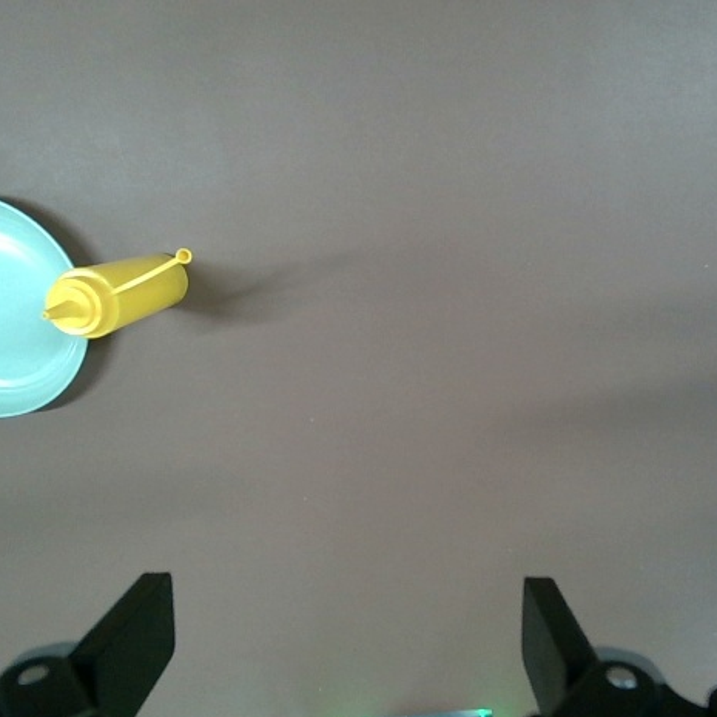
How far sideways, vertically and forward or back is the yellow squeeze bottle from the tool tip? No need to be exact.
It needs 18 cm to the left, 8 cm up and 23 cm forward.
